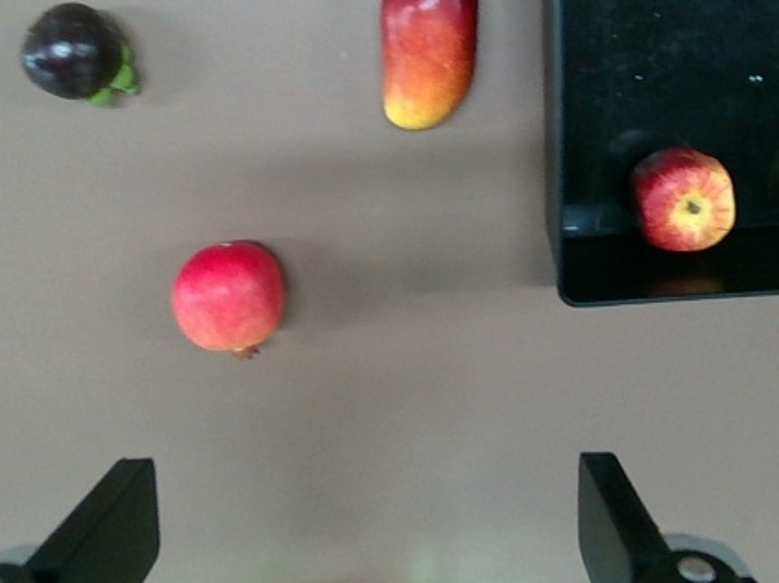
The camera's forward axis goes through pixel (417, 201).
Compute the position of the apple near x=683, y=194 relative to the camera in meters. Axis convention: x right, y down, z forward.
(0.176, -0.005, 0.472)

